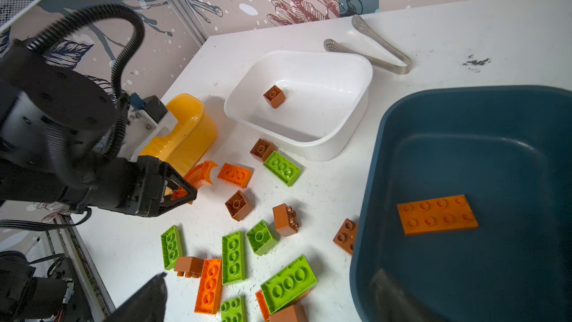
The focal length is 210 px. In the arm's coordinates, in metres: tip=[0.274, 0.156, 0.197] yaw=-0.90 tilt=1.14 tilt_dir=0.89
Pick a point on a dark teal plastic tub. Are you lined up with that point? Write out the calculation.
Dark teal plastic tub: at (479, 142)
Spot straight below the gripper: (341, 307)
Error right in the picture ~ 0.188 m
Error up in the picture ~ 0.147 m
Picture right, in the arm's axes = (cos(yaw), sin(yaw)) = (cos(-0.90), sin(-0.90)) = (0.622, -0.783)
Picture up, in the arm's axes = (-sin(yaw), cos(yaw)) = (0.783, 0.622)
Move = error right * picture right + error up * picture up = 0.188 * (0.622, -0.783) + 0.147 * (0.783, 0.622) = (0.232, -0.056) m
Goal = tip + move = (0.274, 0.156) + (0.232, -0.056) = (0.506, 0.100) m
Distance to move = sqrt(0.232**2 + (-0.056)**2) = 0.239 m
Lined up (within 0.02 m)? 0.239 >= 0.02, so no
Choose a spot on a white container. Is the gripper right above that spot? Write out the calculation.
White container: at (324, 81)
Spot straight below the gripper: (341, 307)
Error right in the picture ~ 0.037 m (measured in the arm's xy plane; from this camera angle, the point appears left of the landing spot)
Error up in the picture ~ 0.327 m
Picture right, in the arm's axes = (cos(yaw), sin(yaw)) = (cos(-0.90), sin(-0.90)) = (0.622, -0.783)
Picture up, in the arm's axes = (-sin(yaw), cos(yaw)) = (0.783, 0.622)
Move = error right * picture right + error up * picture up = 0.037 * (0.622, -0.783) + 0.327 * (0.783, 0.622) = (0.279, 0.174) m
Goal = tip + move = (0.274, 0.156) + (0.279, 0.174) = (0.553, 0.330) m
Distance to move = sqrt(0.279**2 + 0.174**2) = 0.329 m
Lined up (within 0.02 m)? 0.329 >= 0.02, so no
